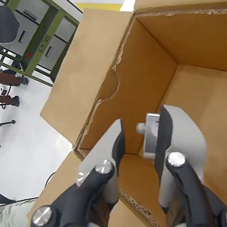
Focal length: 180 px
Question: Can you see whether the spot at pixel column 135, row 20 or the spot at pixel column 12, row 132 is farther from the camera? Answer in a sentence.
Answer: Out of the spot at pixel column 135, row 20 and the spot at pixel column 12, row 132, the one further from the camera is the spot at pixel column 12, row 132.

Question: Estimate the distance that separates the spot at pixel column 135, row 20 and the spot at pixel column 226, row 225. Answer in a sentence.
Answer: The distance separating the spot at pixel column 135, row 20 and the spot at pixel column 226, row 225 is roughly 11 inches.

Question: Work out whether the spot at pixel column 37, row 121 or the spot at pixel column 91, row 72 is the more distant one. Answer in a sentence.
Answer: Between the spot at pixel column 37, row 121 and the spot at pixel column 91, row 72, the greater distance from the camera belongs to the spot at pixel column 37, row 121.

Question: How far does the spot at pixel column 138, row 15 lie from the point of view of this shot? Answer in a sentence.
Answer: Measured from the camera, the spot at pixel column 138, row 15 is 10 inches away.

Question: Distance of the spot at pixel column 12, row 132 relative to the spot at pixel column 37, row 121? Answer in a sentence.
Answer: The distance from the spot at pixel column 37, row 121 to the spot at pixel column 12, row 132 is 27 inches.

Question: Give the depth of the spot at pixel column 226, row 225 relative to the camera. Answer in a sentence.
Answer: Seen from the camera, the spot at pixel column 226, row 225 lies at a depth of 2 inches.

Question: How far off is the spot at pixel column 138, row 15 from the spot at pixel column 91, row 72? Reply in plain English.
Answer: Straight-line distance, the spot at pixel column 91, row 72 to the spot at pixel column 138, row 15: 4 inches.

